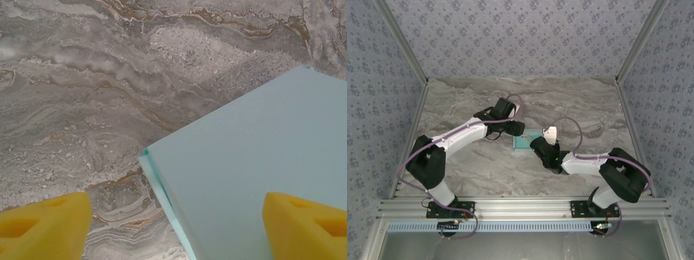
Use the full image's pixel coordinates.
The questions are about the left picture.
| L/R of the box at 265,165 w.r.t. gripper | right |
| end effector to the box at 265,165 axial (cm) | 3.9 |
